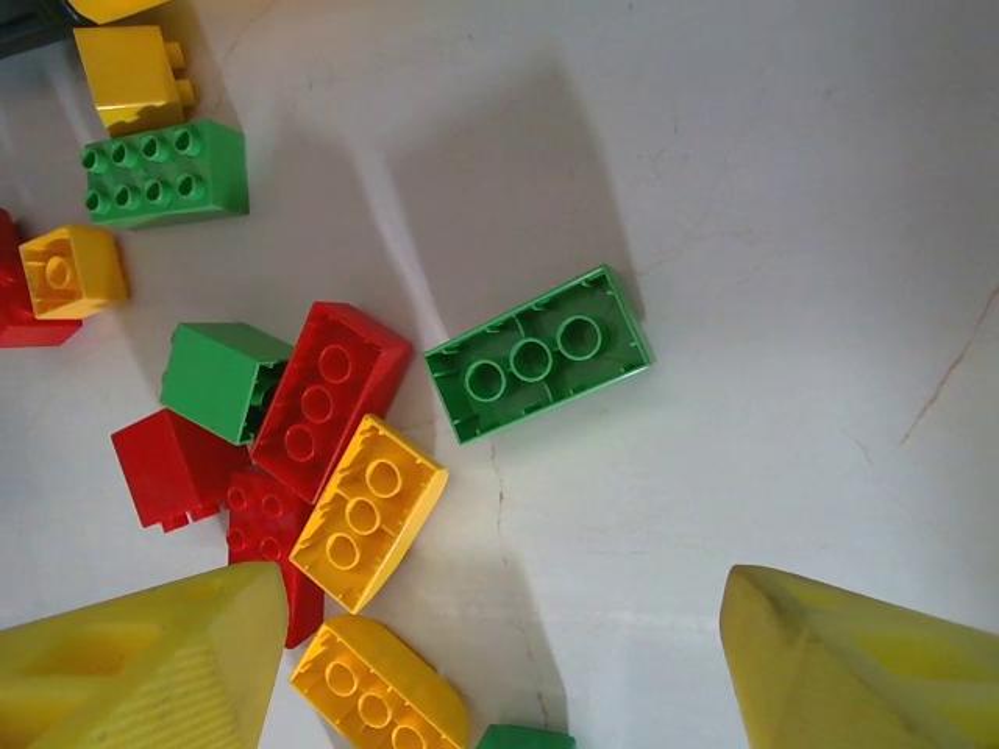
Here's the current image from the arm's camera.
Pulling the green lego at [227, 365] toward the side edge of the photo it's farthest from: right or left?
right
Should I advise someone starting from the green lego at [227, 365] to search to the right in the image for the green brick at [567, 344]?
yes
